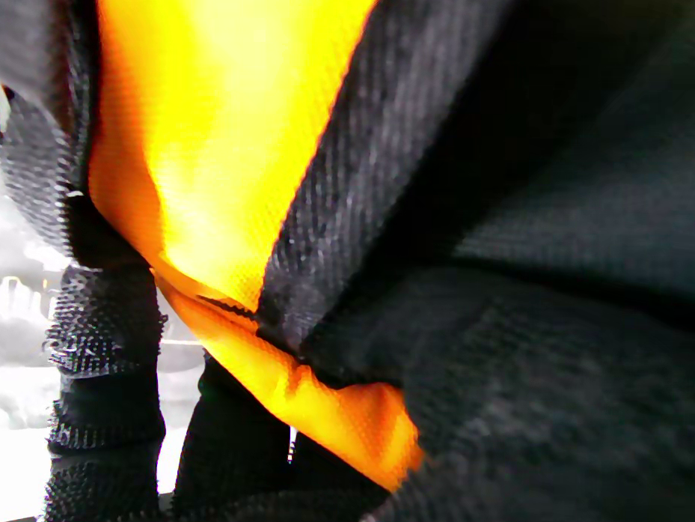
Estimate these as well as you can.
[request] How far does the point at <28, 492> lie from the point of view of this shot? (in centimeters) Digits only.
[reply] 59.8
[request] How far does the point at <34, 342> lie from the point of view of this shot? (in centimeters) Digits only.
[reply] 50.6
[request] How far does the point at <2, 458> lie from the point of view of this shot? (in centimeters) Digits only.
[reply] 55.5
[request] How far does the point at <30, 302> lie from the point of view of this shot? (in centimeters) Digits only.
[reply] 48.6
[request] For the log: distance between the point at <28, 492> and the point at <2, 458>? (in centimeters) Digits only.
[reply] 8.7
